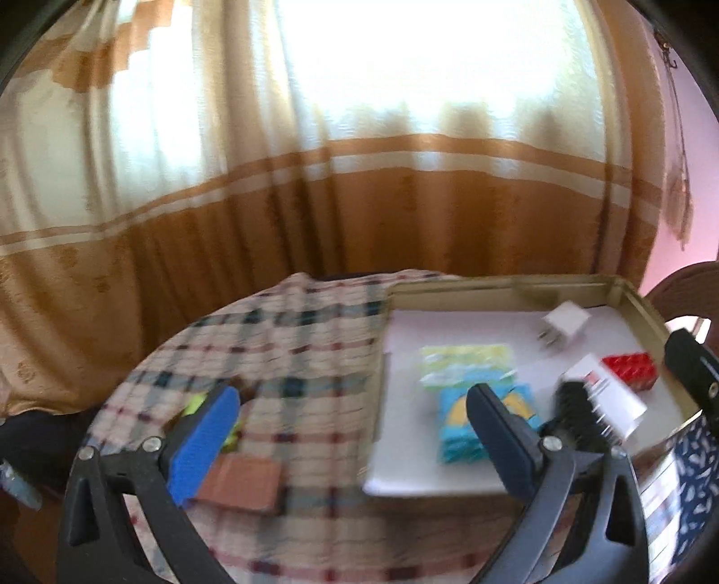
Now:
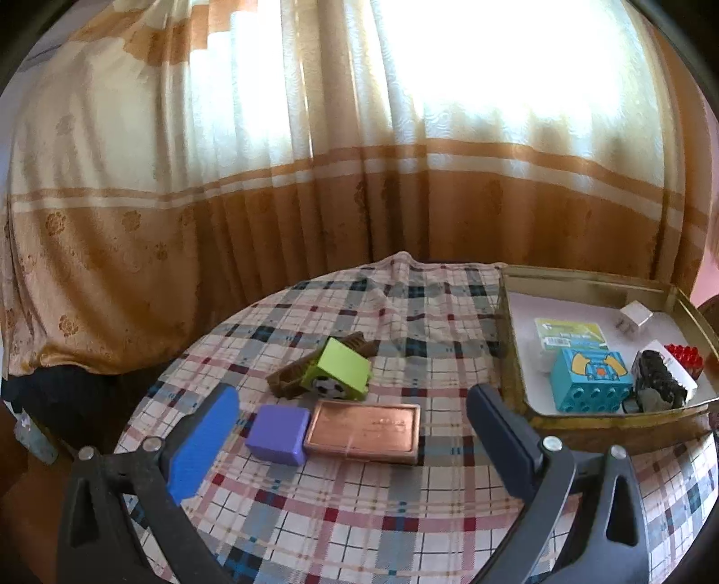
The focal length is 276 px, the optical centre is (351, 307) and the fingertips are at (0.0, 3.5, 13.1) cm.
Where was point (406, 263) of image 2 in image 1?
[298, 286]
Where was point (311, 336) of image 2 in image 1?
[202, 379]
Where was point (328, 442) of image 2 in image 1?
[202, 492]
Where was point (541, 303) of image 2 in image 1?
[442, 320]
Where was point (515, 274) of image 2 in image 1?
[408, 291]
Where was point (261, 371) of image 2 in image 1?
[160, 419]
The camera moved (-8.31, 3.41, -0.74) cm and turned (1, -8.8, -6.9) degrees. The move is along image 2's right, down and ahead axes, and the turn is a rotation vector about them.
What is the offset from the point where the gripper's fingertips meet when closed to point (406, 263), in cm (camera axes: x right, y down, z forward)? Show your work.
Match in image 1: (298, 286)
Lens distortion: small
Without the rotation = (298, 286) rotated by (-1, 8.8, 6.9) degrees = (344, 288)
Shift in x = 344 − 406 = -62 px
Pixels from centre = 344 − 351 = -7 px
Depth = (focal length × move right − pixels from centre × move ahead) ÷ shift = (276 × (-8.31) − (-7) × (-0.74)) ÷ (-62) = (-2293.56 − 5.18) ÷ (-62) = -2298.74 ÷ (-62) = 37.1 cm
Right of the camera = (x − centre x) × depth ÷ focal length = (406 − 351) × 37.1 ÷ 276 = 7.4 cm
Down from the camera = (y − centre y) × depth ÷ focal length = (263 − 307) × 37.1 ÷ 276 = -5.9 cm
Offset = (right, down, depth) − fingertips = (7.4, -5.9, 37.1) − (0.0, 3.5, 13.1) = (7.4, -9.4, 24.0) cm
Between the fingers? no
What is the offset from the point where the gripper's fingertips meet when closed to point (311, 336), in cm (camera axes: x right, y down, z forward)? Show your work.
Match in image 1: (202, 379)
Lens distortion: too large to triangulate
Depth by eye ≈ 28.2 cm
Right of the camera = (x − centre x) × depth ÷ focal length = (311 − 351) × 28.2 ÷ 276 = -4.1 cm
Down from the camera = (y − centre y) × depth ÷ focal length = (336 − 307) × 28.2 ÷ 276 = 3.0 cm
Offset = (right, down, depth) − fingertips = (-4.1, 3.0, 28.2) − (0.0, 3.5, 13.1) = (-4.1, -0.5, 15.1) cm
Between the fingers? no
